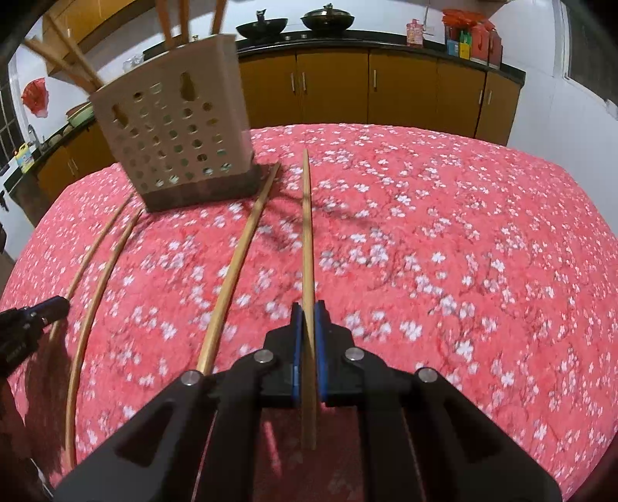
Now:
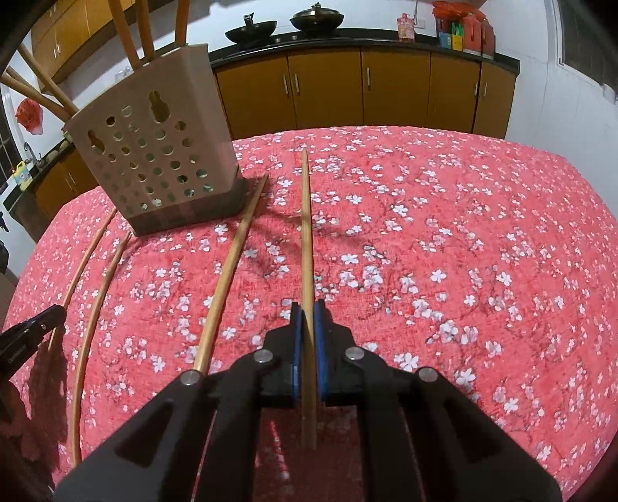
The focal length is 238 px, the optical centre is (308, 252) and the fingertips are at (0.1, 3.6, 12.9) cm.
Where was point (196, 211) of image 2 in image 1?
[212, 190]
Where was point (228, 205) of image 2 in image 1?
[244, 186]
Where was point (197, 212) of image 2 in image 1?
[214, 191]
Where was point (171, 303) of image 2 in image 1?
[185, 272]
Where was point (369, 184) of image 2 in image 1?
[376, 176]
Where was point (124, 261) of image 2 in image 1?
[134, 235]
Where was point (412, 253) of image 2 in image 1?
[415, 236]
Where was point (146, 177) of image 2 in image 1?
[166, 154]
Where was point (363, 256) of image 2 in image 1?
[370, 236]
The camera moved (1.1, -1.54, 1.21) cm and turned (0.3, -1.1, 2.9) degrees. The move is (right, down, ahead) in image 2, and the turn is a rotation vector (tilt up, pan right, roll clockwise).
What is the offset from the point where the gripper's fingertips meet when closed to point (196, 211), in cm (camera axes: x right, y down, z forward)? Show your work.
Match in image 1: (212, 190)
Lens distortion: too large to triangulate
Depth by eye ≈ 18.8 cm
Right of the camera ≈ -9.7 cm
Down from the camera ≈ -3.6 cm
From the fingertips = (right, down, depth) − fingertips = (-9.7, -3.6, 18.8) − (0.1, 3.6, 12.9) = (-9.8, -7.2, 5.9) cm
Would closing now pinch that exact spot? no
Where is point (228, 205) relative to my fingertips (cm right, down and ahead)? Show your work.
Match in image 1: (244, 186)
Lens distortion: small
Corrected for the turn = (244, 186) rotated by (-0.3, 1.1, -2.9) degrees = (246, 191)
Parallax in x = 246 − 228 = 18 px
Pixels from centre = 246 − 308 = -62 px
Depth = (focal length × move right − pixels from centre × move ahead) ÷ parallax = (238 × 1.1 − (-62) × 1.21) ÷ 18 = (261.8 − (-75.02)) ÷ 18 = 336.82 ÷ 18 = 18.7 cm
Right of the camera ≈ -6.7 cm
Down from the camera ≈ -3.9 cm
From the fingertips = (right, down, depth) − fingertips = (-6.7, -3.9, 18.7) − (0.1, 3.6, 12.9) = (-6.8, -7.5, 5.8) cm
Would closing now pinch that exact spot? no
